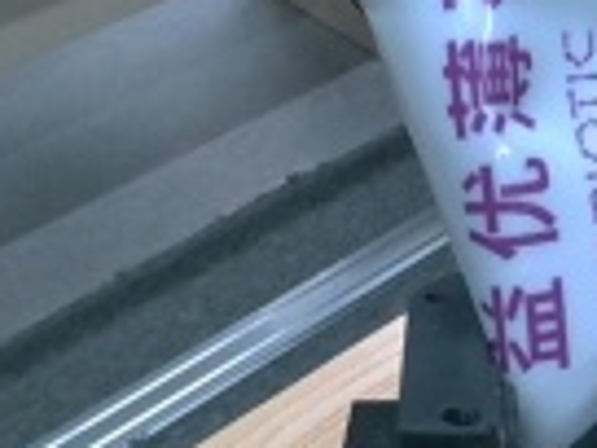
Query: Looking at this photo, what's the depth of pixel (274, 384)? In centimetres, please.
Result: ~122.3 cm.
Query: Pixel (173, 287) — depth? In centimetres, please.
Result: ~139.4 cm.
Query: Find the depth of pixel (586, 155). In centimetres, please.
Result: ~8.0 cm.
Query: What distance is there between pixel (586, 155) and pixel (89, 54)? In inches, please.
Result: ~75.2 in.
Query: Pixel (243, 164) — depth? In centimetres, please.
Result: ~156.4 cm.
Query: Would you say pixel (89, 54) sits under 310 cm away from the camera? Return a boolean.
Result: True
